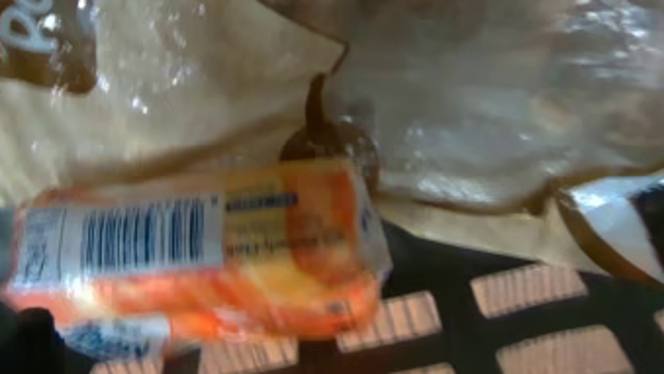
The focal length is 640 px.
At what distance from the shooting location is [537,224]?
0.509 ft

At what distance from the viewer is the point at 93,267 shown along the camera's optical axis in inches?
4.99

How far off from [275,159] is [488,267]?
0.209 feet

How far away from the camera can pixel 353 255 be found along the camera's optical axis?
124mm

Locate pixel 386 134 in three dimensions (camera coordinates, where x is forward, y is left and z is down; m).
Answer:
(0.141, -0.012, -0.012)

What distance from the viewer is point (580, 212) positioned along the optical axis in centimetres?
15.3

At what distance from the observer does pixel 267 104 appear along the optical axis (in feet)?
0.44

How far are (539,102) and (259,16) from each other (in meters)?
0.06

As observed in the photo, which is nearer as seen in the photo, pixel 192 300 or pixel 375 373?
pixel 192 300

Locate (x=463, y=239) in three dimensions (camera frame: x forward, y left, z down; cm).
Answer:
(15.7, -3.2, 1.3)

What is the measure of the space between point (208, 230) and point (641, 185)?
98mm

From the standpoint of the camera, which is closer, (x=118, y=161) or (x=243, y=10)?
(x=243, y=10)

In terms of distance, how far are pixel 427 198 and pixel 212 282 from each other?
5.6 centimetres

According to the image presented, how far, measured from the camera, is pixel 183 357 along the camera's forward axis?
0.558 ft

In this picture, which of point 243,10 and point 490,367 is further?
point 490,367

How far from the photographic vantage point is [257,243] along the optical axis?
0.404ft

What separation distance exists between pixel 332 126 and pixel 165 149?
38mm

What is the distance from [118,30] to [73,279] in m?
0.05

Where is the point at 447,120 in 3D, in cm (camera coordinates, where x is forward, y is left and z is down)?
(13.9, -2.5, -1.5)

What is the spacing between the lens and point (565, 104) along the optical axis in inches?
5.31

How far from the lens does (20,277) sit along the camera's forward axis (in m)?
0.13
